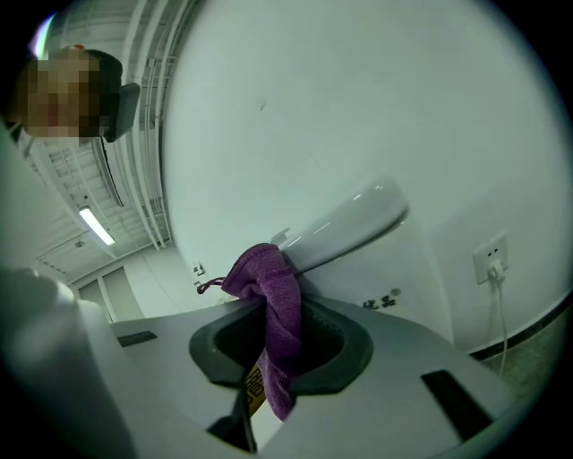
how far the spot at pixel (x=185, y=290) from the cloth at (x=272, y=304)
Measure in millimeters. About 3958mm
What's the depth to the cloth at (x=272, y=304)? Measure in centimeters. About 8.4cm
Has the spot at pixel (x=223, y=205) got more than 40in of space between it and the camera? No
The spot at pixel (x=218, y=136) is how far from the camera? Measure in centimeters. About 46.8cm
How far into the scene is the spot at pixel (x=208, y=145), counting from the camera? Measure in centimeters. About 53.5cm
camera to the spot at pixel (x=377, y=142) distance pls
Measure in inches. About 7.6in
